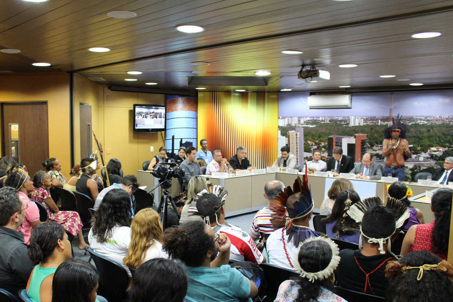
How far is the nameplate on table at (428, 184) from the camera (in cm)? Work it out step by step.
Edge pixels: (417, 182), (437, 185)
True size ≈ 34.6 cm
Apparent size = √((437 - 417)² + (185 - 182)²) = 20 px
Focal length ≈ 420 px
Depth = focal length · true size / apparent size = 420 · 34.6 / 20 = 726.6 cm
